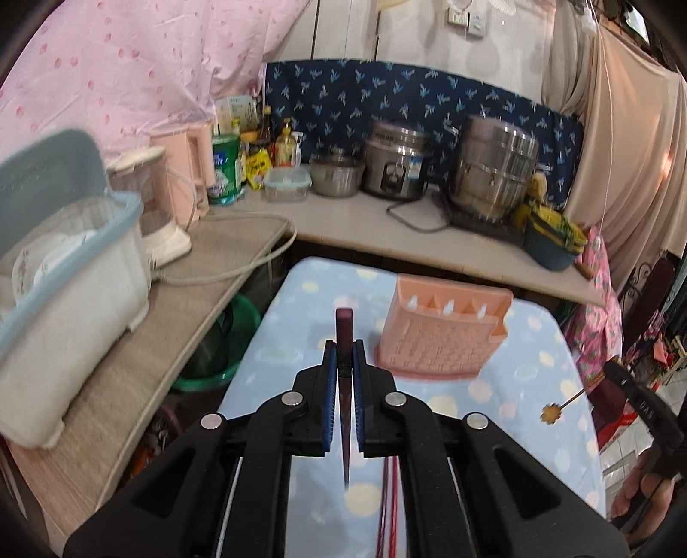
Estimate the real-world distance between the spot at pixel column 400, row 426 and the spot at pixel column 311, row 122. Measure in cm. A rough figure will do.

122 centimeters.

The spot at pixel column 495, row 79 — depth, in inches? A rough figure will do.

31 inches.

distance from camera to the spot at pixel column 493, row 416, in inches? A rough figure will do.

13 inches.

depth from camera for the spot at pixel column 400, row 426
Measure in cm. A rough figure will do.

7 centimeters.

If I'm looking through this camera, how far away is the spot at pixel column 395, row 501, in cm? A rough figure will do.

23 centimeters.

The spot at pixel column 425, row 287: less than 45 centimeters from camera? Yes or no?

Yes.

